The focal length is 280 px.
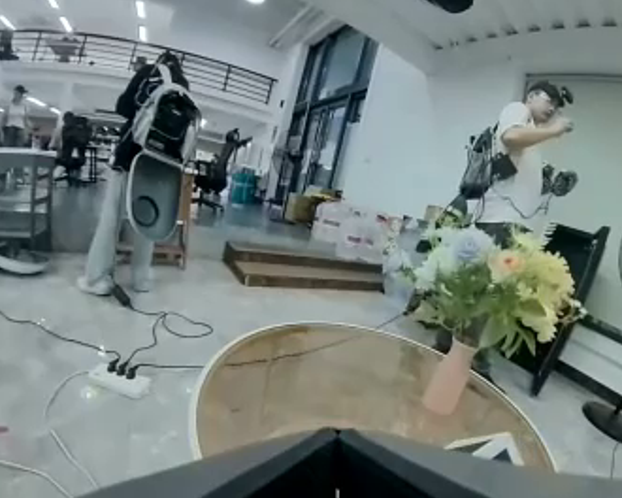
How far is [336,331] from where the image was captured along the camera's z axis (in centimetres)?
65.9

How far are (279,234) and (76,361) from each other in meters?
2.41

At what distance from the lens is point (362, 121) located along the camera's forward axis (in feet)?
14.03

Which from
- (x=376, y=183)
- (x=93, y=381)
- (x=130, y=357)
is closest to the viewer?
(x=93, y=381)

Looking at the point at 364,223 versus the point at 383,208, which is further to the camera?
the point at 383,208

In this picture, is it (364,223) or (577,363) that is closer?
(577,363)

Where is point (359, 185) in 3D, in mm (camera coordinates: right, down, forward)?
(708, -951, 4201)

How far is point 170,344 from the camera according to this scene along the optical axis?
114.5 cm

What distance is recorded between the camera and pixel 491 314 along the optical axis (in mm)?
308

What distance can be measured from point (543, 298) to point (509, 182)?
1.32m

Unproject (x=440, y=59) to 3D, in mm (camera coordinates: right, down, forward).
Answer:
(1523, -2353, 3020)

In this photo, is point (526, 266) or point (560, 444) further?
point (560, 444)

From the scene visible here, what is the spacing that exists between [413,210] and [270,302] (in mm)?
2221

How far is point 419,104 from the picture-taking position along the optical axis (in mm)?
3319

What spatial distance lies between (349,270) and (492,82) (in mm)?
2494

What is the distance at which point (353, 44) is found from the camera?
5324 mm

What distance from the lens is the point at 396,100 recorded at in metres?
3.68

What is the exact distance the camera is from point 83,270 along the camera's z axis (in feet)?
5.48

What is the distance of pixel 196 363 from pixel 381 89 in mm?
4319

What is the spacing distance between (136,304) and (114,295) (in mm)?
153

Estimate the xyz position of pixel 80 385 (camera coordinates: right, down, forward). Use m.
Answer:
(-0.799, 0.437, 0.747)

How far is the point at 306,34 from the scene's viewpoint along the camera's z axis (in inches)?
257.44

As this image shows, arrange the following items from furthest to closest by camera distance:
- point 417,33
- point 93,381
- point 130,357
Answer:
point 417,33 > point 130,357 > point 93,381
